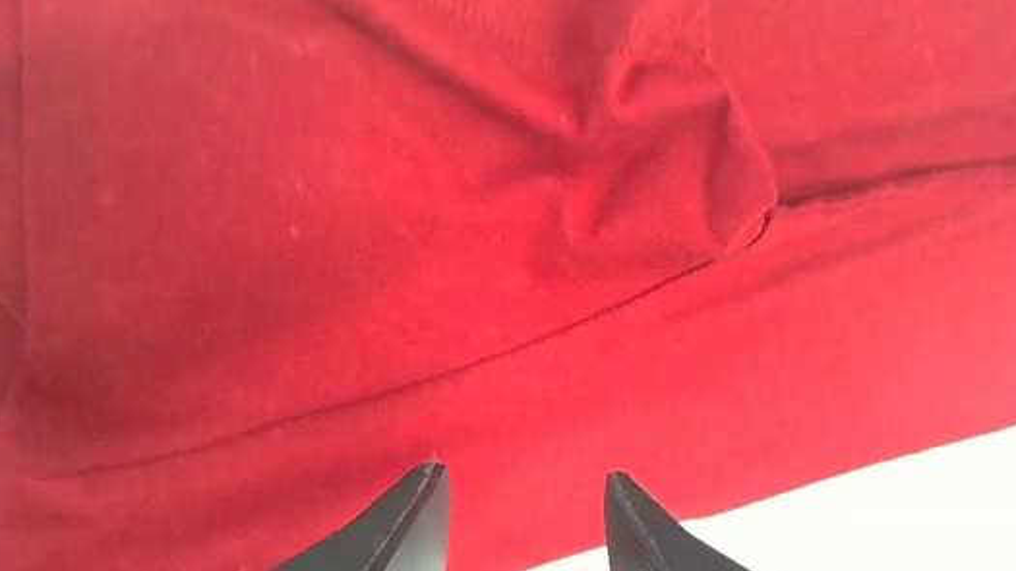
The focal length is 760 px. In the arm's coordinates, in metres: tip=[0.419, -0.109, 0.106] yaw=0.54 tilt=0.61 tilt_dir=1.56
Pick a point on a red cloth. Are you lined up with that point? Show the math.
Red cloth: at (407, 211)
Going straight down, the gripper lands at: (423, 356)
Error right in the picture ≈ -0.003 m
Error up in the picture ≈ 0.042 m
Picture right, in the arm's axes = (cos(yaw), sin(yaw)) = (cos(0.54), sin(0.54)) = (0.858, 0.514)
Picture up, in the arm's axes = (-sin(yaw), cos(yaw)) = (-0.514, 0.858)
Move = error right × picture right + error up × picture up = -0.003 × (0.858, 0.514) + 0.042 × (-0.514, 0.858) = (-0.024, 0.034) m
New position = tip + move = (0.419, -0.109) + (-0.024, 0.034) = (0.395, -0.075) m
Length of the move = √((-0.024)² + 0.034²) = 0.042 m
Lined up (within 0.02 m)? 0.042 ≥ 0.02, so no
